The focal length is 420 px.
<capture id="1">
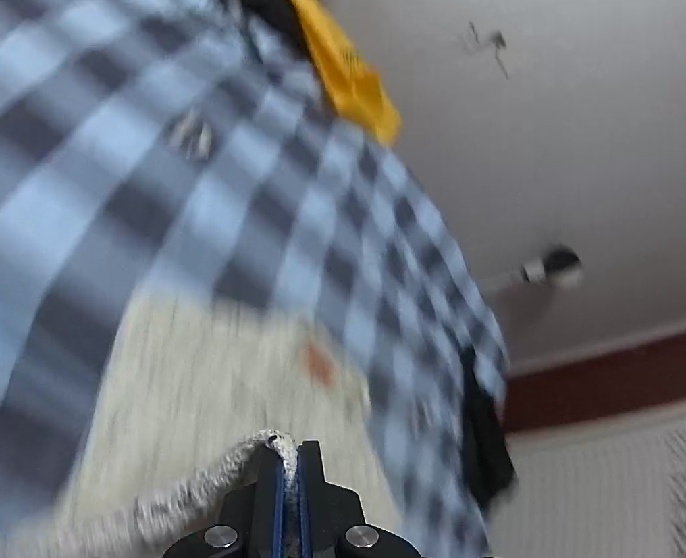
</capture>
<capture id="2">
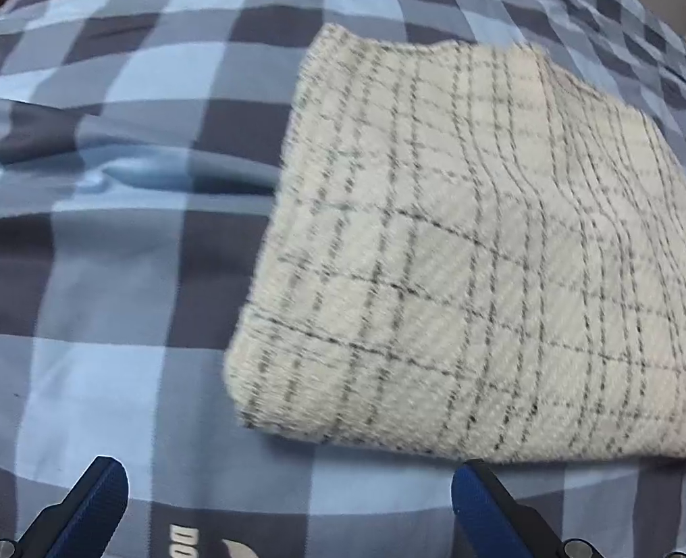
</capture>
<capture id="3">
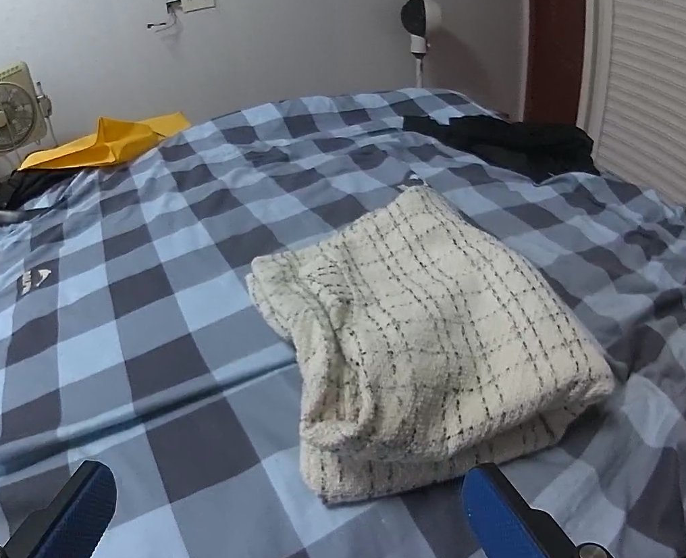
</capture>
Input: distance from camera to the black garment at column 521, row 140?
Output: ~31.5 inches
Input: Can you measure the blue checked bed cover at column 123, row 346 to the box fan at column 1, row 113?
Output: ~67.4 inches
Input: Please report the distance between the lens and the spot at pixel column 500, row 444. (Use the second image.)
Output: ~7.2 inches
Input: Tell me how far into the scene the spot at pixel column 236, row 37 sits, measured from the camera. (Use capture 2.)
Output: ~12.0 inches
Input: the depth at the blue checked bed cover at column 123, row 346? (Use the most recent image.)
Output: ~15.6 inches
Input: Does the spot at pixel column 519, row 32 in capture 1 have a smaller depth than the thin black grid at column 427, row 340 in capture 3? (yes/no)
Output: No
